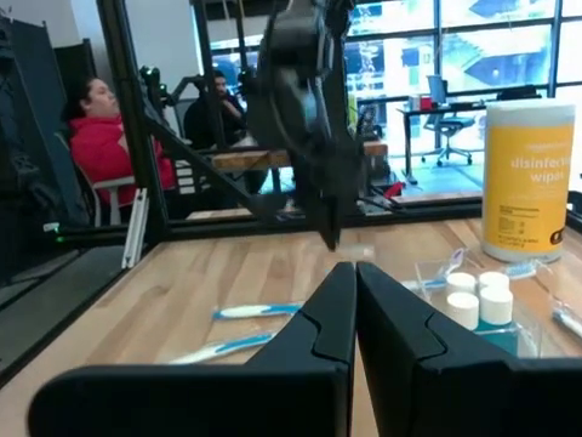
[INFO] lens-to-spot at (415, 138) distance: 440.6 centimetres.
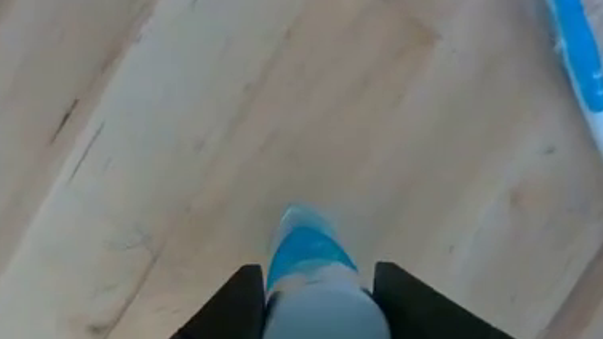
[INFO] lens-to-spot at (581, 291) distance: 18.8 centimetres.
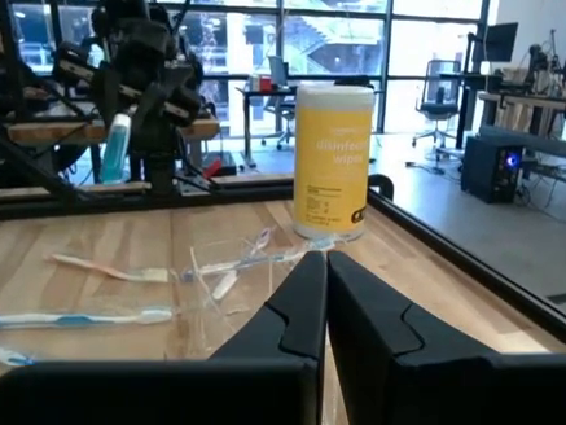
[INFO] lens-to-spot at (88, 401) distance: 3.6 centimetres.
